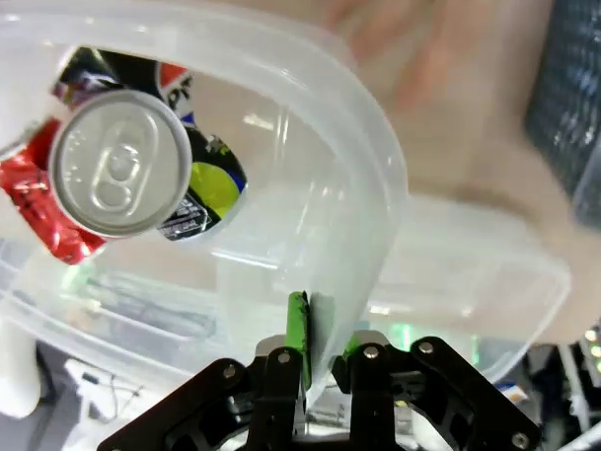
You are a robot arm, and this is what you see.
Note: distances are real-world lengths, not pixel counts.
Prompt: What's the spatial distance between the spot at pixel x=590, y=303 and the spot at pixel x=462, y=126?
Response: approximately 14.3 in

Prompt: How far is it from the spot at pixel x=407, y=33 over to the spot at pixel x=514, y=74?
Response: approximately 4.0 in

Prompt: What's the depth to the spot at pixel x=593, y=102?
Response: approximately 6.6 in

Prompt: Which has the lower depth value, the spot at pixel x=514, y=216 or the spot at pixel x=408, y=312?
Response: the spot at pixel x=514, y=216

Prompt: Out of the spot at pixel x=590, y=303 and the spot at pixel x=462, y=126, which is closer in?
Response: the spot at pixel x=462, y=126

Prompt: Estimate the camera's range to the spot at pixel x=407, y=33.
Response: approximately 9.9 in

